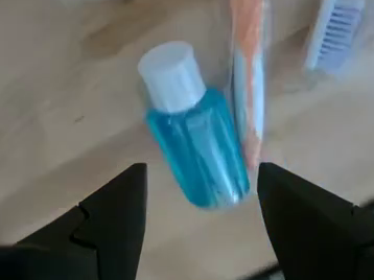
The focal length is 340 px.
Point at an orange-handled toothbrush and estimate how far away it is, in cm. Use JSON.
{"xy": [244, 60], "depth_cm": 15.3}
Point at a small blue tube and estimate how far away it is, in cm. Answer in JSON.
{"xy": [192, 145], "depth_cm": 15.4}
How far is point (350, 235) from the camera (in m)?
0.062
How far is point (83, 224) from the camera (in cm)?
6.6
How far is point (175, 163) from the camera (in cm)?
16.2
